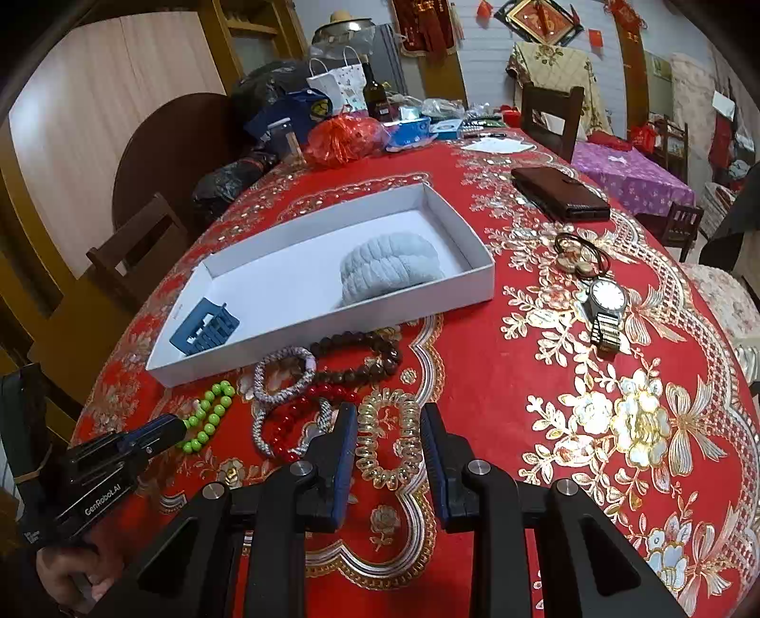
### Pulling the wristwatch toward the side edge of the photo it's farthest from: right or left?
Left.

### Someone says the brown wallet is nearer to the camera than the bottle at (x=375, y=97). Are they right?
Yes.

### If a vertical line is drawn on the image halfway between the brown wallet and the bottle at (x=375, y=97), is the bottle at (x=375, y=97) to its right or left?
Left.

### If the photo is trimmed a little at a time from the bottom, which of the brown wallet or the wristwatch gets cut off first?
The wristwatch.

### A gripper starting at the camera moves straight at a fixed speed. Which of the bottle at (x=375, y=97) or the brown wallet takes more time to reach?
The bottle.

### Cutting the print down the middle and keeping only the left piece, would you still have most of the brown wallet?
No.

